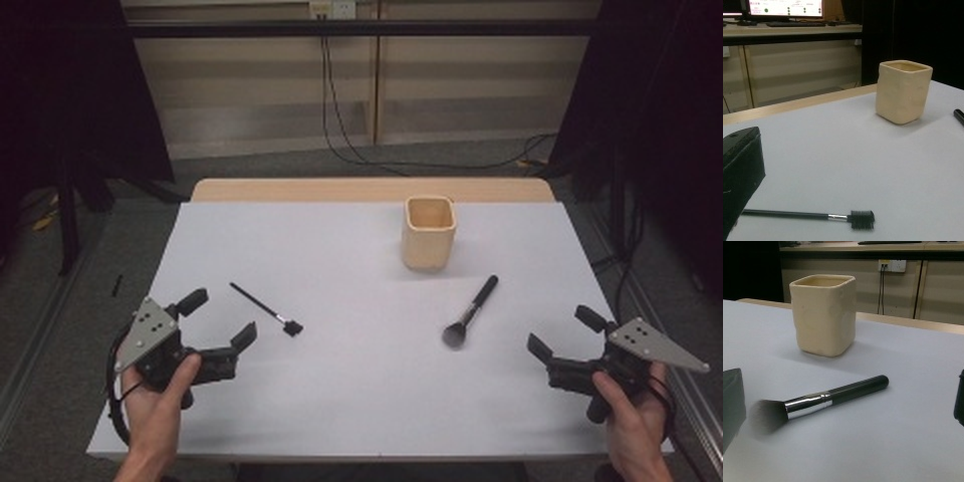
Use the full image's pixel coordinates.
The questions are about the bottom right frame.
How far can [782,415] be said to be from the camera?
0.714 ft

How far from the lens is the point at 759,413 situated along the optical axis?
21.0 centimetres

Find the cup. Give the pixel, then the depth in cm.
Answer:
(822, 314), 30.1 cm

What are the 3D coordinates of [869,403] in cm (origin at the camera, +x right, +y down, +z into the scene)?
(2.9, 4.8, 25.4)

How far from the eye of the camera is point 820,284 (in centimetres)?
35.8

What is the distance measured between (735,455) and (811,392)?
0.109 m

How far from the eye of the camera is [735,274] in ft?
4.280

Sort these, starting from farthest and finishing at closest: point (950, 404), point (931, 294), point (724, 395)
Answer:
point (931, 294) > point (950, 404) > point (724, 395)

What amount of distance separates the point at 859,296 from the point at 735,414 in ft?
5.247

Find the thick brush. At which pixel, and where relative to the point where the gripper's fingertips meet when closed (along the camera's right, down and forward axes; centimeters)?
[817,403], offset (-2.9, 3.9, 12.3)

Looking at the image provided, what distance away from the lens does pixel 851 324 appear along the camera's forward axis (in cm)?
34.6

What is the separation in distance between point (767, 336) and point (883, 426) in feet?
0.954

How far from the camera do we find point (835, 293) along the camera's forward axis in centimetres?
28.6

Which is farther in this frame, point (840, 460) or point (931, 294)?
point (931, 294)

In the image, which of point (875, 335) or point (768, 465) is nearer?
point (768, 465)

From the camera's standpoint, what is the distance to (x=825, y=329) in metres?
0.311

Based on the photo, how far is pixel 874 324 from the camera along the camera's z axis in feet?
1.492

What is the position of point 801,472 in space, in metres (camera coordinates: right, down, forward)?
(-0.035, 0.094, 0.182)

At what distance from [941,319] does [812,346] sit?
1370 millimetres
